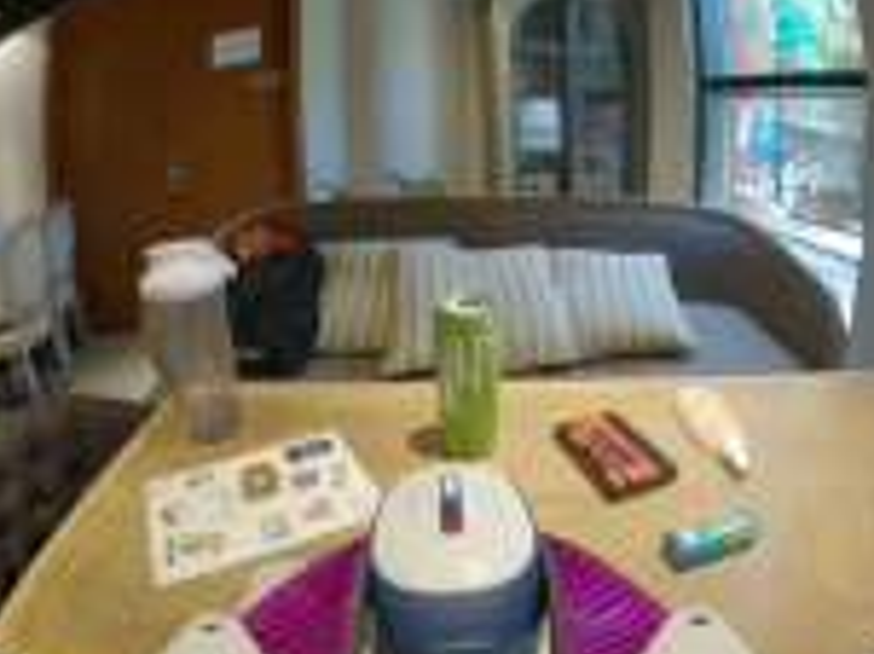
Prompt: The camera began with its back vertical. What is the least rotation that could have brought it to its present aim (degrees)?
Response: About 22°.

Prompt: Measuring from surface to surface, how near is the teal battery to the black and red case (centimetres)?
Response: About 7.4 cm.

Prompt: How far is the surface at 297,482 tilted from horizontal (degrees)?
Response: About 1°.

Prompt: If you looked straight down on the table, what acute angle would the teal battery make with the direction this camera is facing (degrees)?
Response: About 83°.

